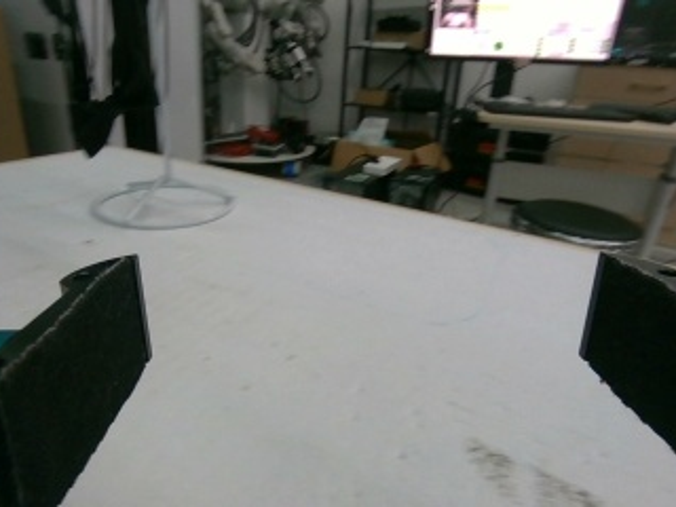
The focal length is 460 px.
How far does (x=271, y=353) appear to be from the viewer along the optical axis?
25.0 cm

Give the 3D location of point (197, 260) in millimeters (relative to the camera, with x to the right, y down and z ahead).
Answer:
(-108, 6, 349)

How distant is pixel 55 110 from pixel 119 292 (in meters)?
2.601

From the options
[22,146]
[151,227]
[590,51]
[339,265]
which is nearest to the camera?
[339,265]

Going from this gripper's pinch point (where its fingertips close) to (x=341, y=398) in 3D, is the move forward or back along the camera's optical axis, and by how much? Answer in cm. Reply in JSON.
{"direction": "forward", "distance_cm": 11.0}

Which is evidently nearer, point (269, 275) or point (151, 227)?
point (269, 275)

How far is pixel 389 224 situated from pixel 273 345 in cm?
23.0

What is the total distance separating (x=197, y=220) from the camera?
0.421 m

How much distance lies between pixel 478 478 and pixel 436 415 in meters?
0.036

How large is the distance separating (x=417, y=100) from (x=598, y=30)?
159.5cm

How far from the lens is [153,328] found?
0.261 meters

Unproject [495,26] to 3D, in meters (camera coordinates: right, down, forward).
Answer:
(0.552, -0.801, 1.639)

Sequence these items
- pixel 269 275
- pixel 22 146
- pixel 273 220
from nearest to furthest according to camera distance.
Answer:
pixel 269 275
pixel 273 220
pixel 22 146

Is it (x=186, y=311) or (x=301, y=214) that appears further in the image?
(x=301, y=214)

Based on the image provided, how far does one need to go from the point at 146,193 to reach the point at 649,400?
0.489 metres

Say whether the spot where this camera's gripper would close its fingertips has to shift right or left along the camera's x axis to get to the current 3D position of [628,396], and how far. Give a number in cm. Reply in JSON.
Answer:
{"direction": "right", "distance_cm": 5.0}

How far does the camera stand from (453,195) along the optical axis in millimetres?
2855

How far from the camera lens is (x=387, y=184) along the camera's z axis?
1897 millimetres

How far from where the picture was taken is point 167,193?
50.3 cm

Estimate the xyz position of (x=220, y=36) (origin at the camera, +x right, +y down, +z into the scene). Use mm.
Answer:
(-728, -1343, 2798)

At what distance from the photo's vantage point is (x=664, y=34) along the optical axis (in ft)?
5.133

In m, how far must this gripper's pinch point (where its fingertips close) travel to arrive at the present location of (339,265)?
0.249

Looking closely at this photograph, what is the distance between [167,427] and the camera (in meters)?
0.195

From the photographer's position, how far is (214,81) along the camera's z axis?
316.0 centimetres

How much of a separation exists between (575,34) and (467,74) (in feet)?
5.072

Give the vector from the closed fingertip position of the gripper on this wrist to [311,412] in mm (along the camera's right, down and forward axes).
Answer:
(-15, 67, 99)
